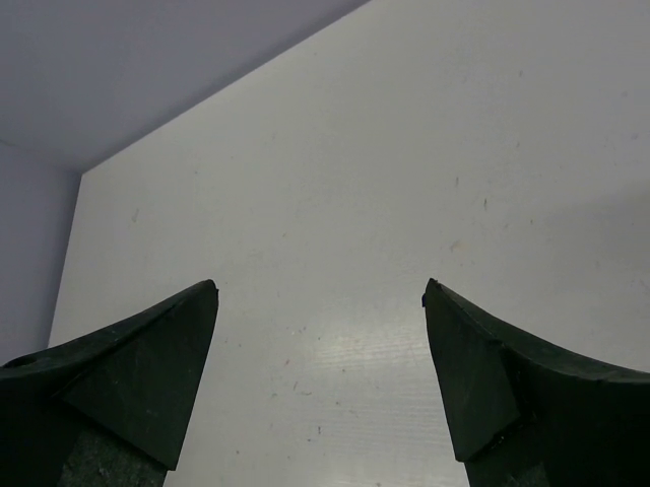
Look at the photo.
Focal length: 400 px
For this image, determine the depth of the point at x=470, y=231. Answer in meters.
0.364 meters from the camera.
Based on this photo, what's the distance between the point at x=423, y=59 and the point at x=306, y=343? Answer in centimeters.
roughly 34.2 centimeters
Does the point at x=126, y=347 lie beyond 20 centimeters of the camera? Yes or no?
no
